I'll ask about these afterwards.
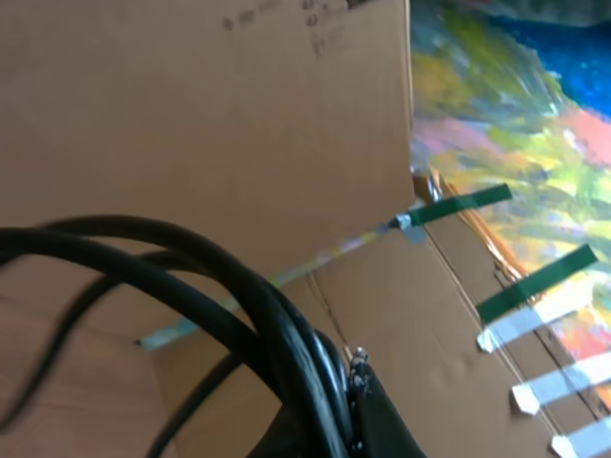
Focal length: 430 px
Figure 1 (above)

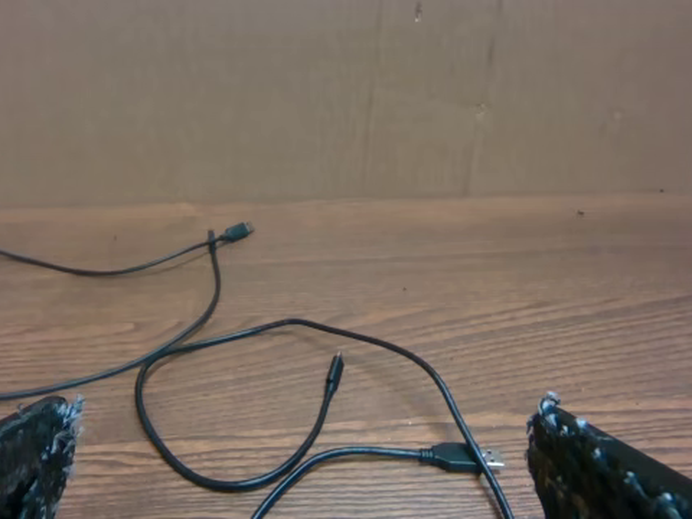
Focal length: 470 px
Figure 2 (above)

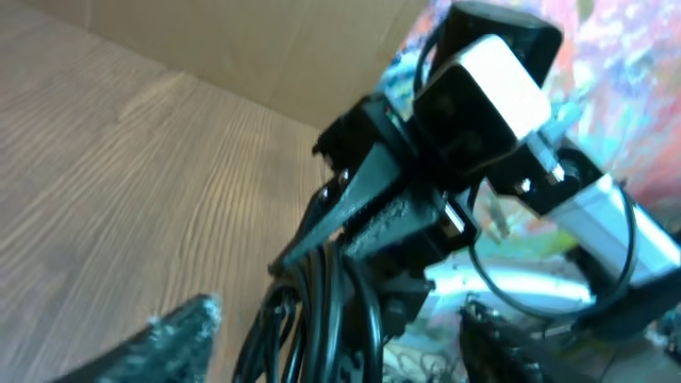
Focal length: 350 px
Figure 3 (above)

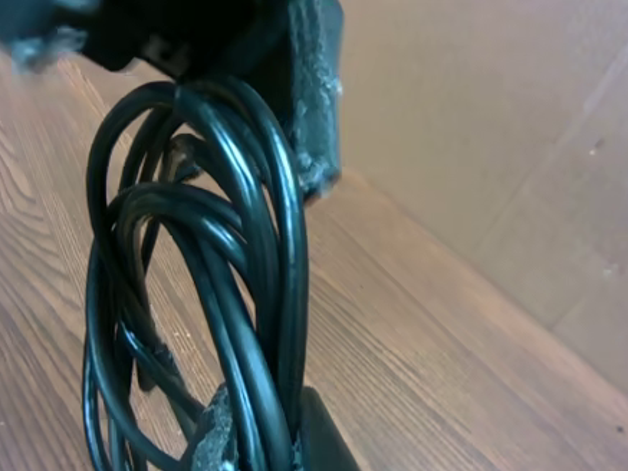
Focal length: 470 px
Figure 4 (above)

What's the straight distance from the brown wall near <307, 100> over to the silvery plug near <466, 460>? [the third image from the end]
About 437 millimeters

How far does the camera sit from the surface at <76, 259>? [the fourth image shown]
About 461 millimeters

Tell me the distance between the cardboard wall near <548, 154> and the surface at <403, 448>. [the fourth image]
About 429 millimeters

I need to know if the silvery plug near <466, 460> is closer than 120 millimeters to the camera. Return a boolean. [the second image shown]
False

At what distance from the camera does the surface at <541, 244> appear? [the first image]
About 1014 millimeters

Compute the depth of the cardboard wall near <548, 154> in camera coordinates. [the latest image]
About 629 millimeters

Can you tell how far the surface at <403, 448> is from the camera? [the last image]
About 417 millimeters

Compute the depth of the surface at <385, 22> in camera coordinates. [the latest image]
About 788 millimeters

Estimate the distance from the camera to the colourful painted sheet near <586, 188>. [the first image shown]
About 1054 millimeters

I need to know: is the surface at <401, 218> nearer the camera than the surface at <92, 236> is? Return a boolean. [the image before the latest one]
True

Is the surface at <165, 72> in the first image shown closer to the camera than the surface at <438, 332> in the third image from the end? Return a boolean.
False

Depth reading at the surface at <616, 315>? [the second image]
About 437 millimeters

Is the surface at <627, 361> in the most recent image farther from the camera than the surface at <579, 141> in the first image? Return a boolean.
False

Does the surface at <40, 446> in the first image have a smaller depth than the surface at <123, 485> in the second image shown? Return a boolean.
False

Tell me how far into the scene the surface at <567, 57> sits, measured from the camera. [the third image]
About 774 millimeters

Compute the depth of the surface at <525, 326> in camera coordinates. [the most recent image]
About 639 millimeters

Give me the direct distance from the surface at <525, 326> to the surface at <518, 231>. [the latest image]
About 130 millimeters

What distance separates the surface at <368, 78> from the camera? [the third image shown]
About 790 millimeters

